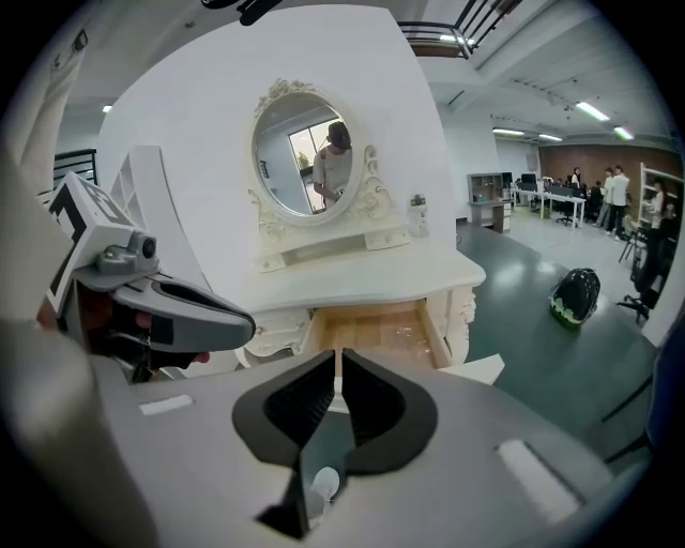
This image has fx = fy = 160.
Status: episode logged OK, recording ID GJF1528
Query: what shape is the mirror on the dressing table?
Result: Oval
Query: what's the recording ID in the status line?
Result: GJF1528
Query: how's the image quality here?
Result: It's brightly lit and mostly clear, with strong fisheye distortion and dark corners.
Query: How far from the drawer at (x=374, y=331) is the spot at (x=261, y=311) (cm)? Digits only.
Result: 35.6
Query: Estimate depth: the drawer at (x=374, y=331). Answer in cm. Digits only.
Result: 45.4
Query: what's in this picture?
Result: A wide-angle view over black gripper jaws of a white dressing table with a mirror and an open drawer, a second gripper on the left, and an office area with people on the right.
